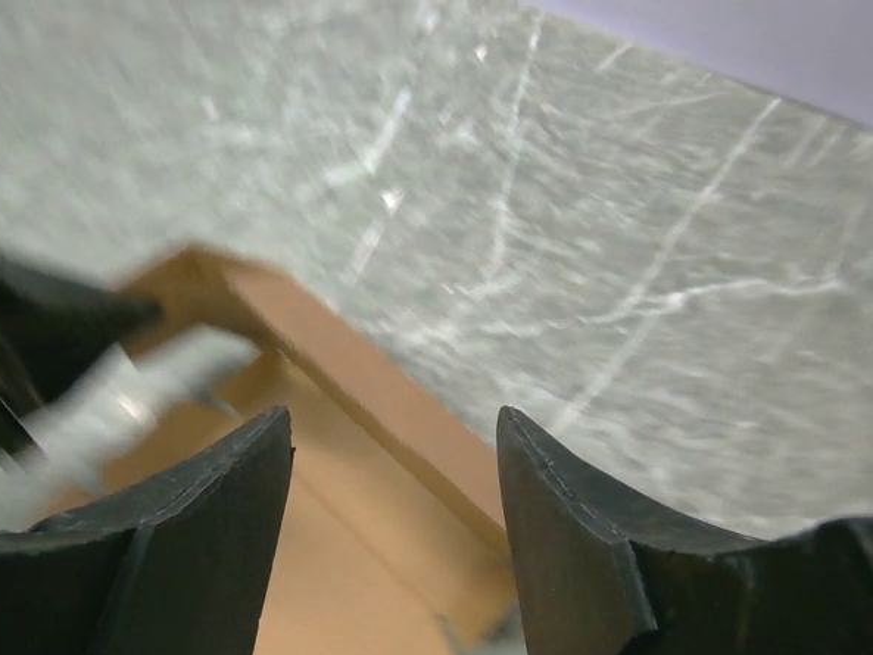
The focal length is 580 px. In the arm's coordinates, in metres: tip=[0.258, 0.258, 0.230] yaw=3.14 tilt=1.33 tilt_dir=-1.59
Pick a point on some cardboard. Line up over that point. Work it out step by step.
Cardboard: pixel (393, 543)
Where the gripper would land: (385, 541)
Offset right in the picture ≈ 0.005 m
Offset up in the picture ≈ -0.002 m
Picture right, in the arm's axes = (cos(yaw), sin(yaw)) = (cos(3.14), sin(3.14)) = (-1.000, 0.002)
Picture up, in the arm's axes = (-sin(yaw), cos(yaw)) = (-0.002, -1.000)
Move = offset right * picture right + offset up * picture up = 0.005 * (-1.000, 0.002) + (-0.002) * (-0.002, -1.000) = (-0.005, 0.002) m
New position = tip + move = (0.258, 0.258) + (-0.005, 0.002) = (0.253, 0.260) m
Distance to move = sqrt((-0.005)^2 + 0.002^2) = 0.005 m
Already lined up (within 0.02 m)? 0.005 < 0.02, so yes
